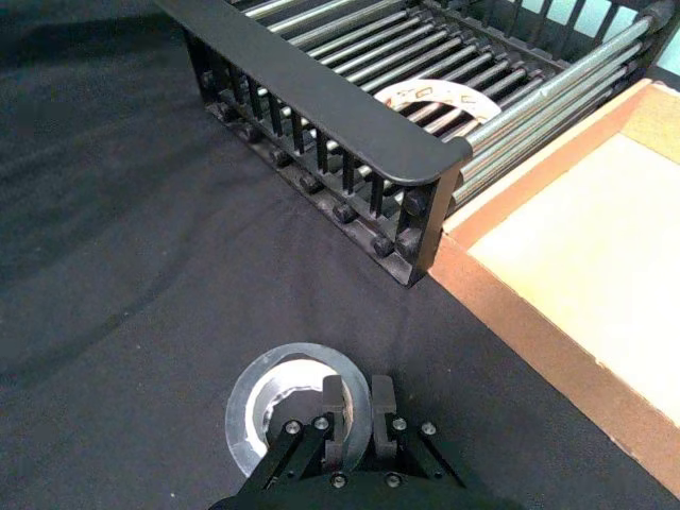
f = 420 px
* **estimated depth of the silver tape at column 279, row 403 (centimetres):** 18
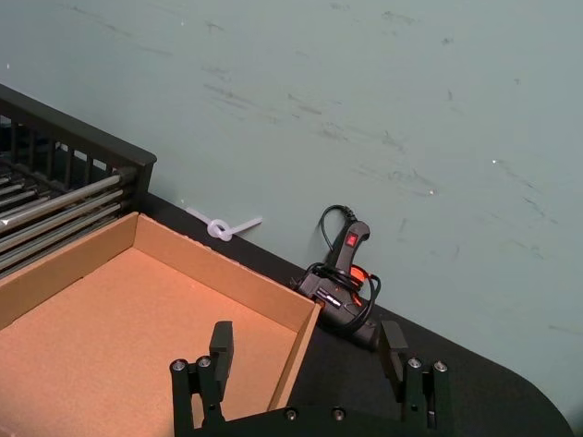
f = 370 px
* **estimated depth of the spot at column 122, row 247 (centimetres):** 35
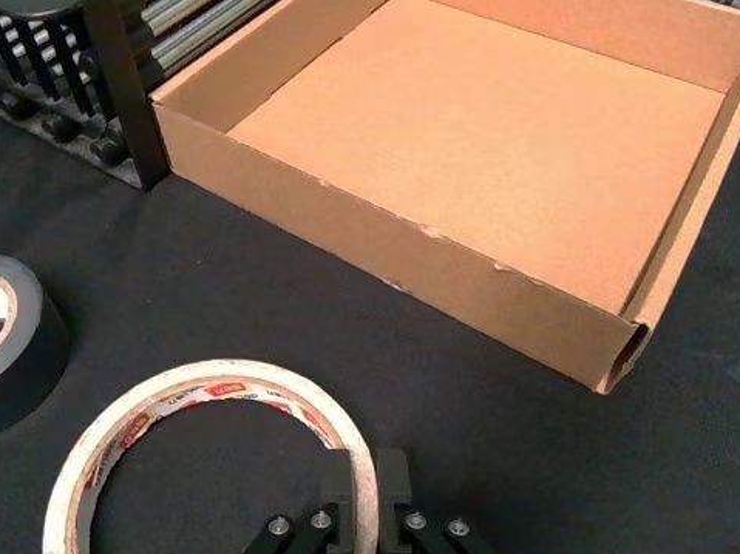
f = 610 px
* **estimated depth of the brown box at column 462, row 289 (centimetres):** 20
